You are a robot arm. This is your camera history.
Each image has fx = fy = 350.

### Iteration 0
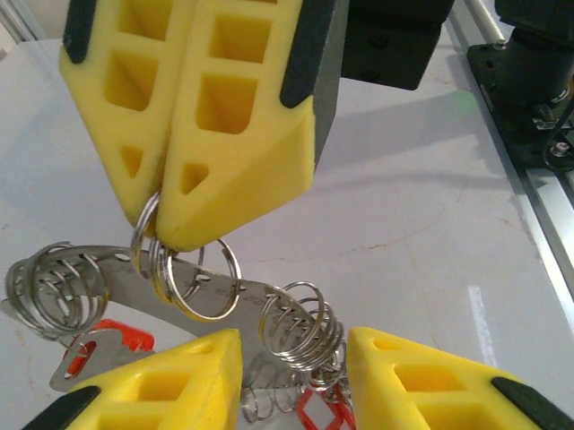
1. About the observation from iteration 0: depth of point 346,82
42.0 cm

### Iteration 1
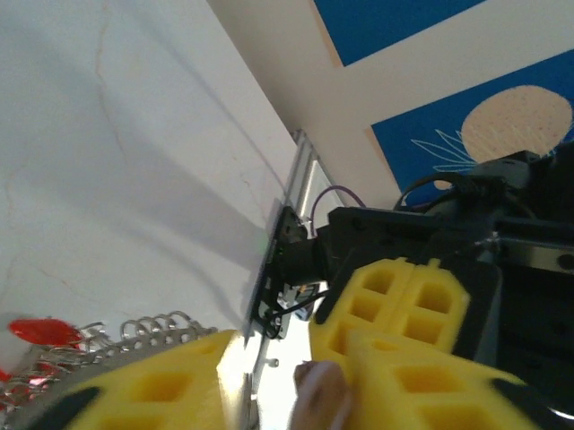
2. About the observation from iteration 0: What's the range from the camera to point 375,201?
30.9 cm
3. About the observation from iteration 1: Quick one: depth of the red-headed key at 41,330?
23.1 cm
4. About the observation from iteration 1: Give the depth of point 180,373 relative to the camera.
7.1 cm
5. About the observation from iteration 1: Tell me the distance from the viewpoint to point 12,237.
23.3 cm
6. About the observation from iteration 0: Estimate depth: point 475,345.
22.7 cm
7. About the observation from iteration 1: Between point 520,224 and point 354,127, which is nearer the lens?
Point 520,224
